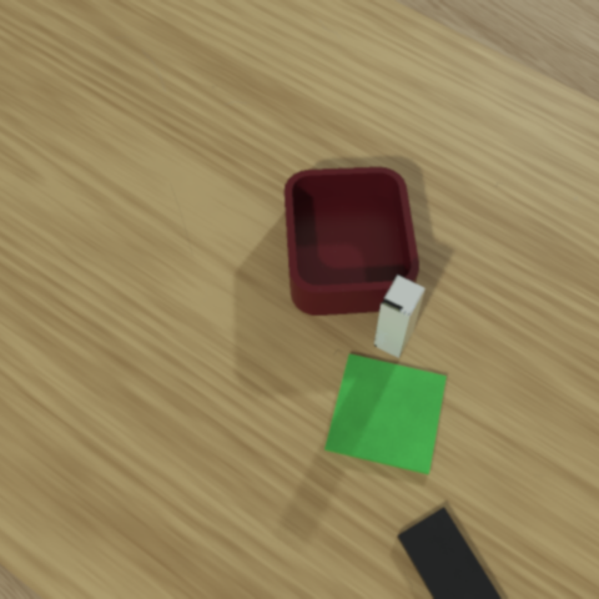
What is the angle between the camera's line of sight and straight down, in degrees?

29

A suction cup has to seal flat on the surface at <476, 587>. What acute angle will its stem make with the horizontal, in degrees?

90

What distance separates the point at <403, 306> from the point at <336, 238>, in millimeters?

89

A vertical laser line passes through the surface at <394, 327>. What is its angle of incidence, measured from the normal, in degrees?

90

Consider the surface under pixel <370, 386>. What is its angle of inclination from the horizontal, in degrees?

0

